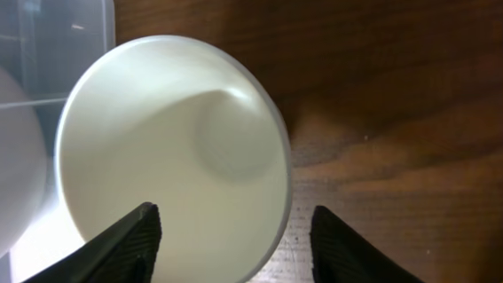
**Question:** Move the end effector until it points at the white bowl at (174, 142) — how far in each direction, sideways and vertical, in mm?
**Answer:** 30 mm to the left and 0 mm up

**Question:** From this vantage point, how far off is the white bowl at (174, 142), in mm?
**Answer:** 149 mm

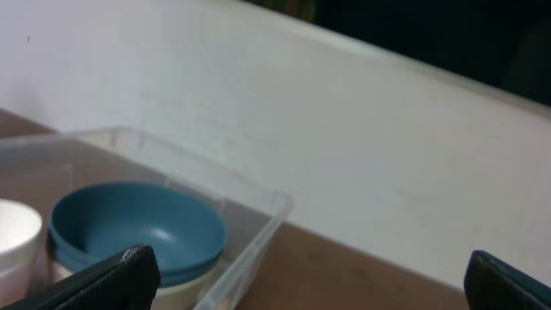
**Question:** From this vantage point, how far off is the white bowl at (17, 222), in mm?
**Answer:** 260 mm

